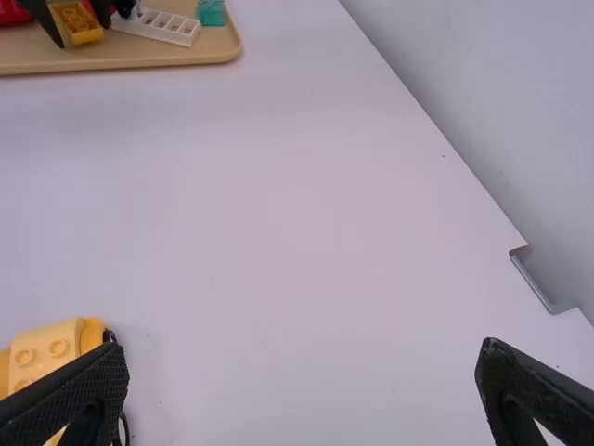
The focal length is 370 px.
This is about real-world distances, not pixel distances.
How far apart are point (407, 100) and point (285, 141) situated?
185mm

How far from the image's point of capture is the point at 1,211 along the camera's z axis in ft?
0.930

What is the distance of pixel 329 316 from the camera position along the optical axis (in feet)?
0.906

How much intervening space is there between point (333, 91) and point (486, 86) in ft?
0.553

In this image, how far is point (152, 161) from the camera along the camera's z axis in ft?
1.099

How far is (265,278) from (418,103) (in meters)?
0.316

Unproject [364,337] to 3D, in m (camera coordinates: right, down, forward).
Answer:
(0.049, 0.082, 0.271)

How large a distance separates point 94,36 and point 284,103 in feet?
0.743

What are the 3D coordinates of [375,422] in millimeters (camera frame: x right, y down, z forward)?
(51, 129, 239)

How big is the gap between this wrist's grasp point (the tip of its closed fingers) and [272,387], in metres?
0.164

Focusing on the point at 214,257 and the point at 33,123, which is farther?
the point at 33,123

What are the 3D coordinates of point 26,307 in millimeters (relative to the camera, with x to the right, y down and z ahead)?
(-186, 54, 246)

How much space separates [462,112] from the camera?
1.387ft

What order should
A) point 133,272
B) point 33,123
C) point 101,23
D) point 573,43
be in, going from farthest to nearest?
point 101,23 → point 33,123 → point 573,43 → point 133,272

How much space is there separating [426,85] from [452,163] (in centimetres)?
13.1

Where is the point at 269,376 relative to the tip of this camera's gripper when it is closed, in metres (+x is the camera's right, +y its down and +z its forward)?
(-0.020, 0.066, 0.150)

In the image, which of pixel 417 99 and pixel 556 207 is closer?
pixel 556 207

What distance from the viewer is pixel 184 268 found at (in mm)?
280

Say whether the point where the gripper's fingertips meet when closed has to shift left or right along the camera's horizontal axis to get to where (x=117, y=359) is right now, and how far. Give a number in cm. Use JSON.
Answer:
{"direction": "left", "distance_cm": 4.6}

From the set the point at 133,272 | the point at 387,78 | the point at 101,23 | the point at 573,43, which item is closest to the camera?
the point at 133,272

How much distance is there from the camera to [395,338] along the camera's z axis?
0.901 ft

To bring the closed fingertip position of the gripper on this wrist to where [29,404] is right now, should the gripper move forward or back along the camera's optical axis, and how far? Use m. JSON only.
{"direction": "back", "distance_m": 0.031}

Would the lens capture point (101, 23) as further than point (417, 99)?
No

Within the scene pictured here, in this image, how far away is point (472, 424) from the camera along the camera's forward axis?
0.248 m

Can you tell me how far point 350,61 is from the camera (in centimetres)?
48.5

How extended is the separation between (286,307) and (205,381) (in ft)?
0.249

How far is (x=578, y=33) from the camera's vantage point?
0.298m
